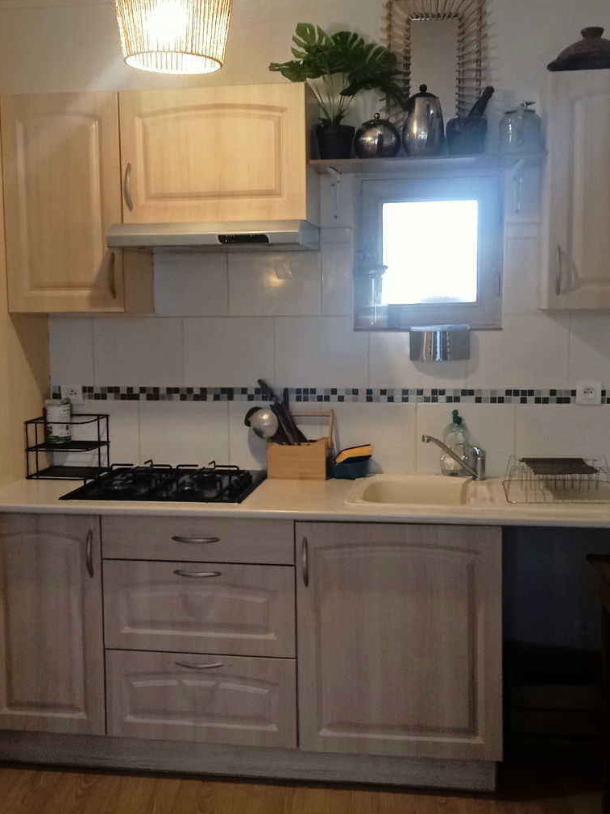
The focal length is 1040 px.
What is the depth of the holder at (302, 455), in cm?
357.7
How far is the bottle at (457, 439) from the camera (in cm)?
349.9
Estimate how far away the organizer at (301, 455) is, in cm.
357.7
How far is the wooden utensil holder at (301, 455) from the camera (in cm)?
357.7
